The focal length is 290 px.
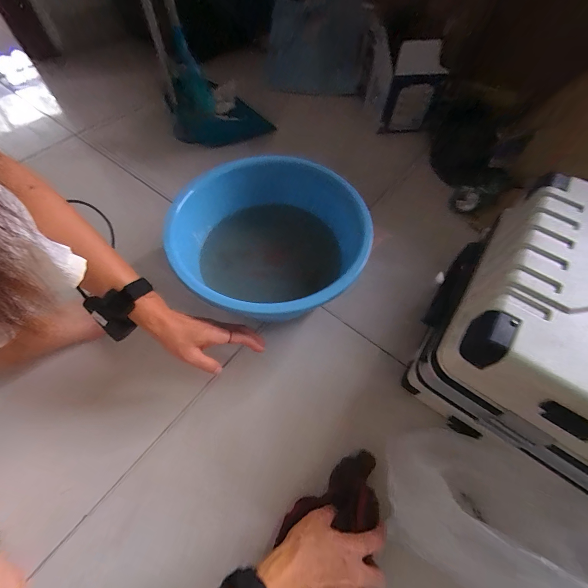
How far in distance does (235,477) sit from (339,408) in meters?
0.198

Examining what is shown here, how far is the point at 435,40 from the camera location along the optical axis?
65.3cm

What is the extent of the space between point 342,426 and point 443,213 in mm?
605

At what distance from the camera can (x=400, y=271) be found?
641 mm

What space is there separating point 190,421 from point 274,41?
3.937 ft

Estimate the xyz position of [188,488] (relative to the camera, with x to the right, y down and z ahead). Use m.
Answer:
(-0.168, 0.310, 0.457)

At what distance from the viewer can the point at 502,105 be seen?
2.335 feet

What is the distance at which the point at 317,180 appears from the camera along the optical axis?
0.570 metres

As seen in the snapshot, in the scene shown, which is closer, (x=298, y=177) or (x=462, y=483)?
(x=462, y=483)

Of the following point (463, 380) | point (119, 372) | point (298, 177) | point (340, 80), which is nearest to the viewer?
point (463, 380)

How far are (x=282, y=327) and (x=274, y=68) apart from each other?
0.945 meters

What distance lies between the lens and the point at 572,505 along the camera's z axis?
0.363m

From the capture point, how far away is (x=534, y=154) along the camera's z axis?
2.174 feet

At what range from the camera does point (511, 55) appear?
0.562m

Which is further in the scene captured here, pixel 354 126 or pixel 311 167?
pixel 354 126

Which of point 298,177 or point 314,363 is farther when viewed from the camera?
point 298,177

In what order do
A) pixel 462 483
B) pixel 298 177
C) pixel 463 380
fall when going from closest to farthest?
pixel 463 380, pixel 462 483, pixel 298 177

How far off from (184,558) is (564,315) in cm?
58.4

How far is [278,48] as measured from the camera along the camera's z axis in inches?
38.36

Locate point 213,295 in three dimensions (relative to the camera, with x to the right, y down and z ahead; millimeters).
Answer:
(-118, 2, 422)

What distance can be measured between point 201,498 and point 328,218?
21.30 inches

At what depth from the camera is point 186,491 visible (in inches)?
17.97

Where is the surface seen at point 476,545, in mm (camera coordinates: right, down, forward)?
(200, 275, 314)
